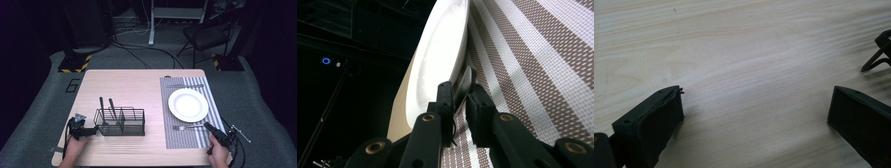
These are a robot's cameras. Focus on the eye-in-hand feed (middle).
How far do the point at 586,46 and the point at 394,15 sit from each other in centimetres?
211.4

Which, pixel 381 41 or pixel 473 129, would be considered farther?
pixel 381 41

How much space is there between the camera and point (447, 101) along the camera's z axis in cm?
8.4

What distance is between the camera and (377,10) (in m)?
1.86

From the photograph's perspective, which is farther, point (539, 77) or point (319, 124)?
point (319, 124)

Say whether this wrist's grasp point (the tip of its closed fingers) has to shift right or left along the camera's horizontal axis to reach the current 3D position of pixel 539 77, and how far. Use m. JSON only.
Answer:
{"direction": "right", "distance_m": 0.052}

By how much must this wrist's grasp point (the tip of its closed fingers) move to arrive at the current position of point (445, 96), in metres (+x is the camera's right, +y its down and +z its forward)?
(-0.009, -0.001, -0.022)

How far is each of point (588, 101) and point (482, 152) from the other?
0.269 ft

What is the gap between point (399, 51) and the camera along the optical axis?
6.222ft

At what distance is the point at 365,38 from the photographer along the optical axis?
5.947 feet

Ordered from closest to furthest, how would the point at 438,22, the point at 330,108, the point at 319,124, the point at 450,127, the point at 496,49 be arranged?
the point at 450,127 < the point at 496,49 < the point at 438,22 < the point at 319,124 < the point at 330,108

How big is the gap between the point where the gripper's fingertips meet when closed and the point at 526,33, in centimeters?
7.1

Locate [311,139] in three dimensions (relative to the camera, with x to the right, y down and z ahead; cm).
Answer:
(-97.7, 40.7, 111.1)

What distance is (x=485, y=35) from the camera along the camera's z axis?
0.548ft

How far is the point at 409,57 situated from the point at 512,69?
1.90m

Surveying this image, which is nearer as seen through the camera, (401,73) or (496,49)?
(496,49)

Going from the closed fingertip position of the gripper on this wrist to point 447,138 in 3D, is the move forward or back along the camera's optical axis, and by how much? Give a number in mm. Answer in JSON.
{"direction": "back", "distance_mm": 31}

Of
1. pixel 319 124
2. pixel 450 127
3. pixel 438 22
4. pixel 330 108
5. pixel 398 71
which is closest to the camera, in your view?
pixel 450 127

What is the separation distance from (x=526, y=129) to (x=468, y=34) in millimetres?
168

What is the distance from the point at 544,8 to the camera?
0.11 meters

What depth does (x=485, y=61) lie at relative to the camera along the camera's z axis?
0.16 meters

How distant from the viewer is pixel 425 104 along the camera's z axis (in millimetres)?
238

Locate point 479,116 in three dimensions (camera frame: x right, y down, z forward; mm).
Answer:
(18, 16, 77)

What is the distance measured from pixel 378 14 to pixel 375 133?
139.8cm

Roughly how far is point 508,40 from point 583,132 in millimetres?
87

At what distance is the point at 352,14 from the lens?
5.750ft

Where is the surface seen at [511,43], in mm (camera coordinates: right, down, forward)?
(56, -34, 128)
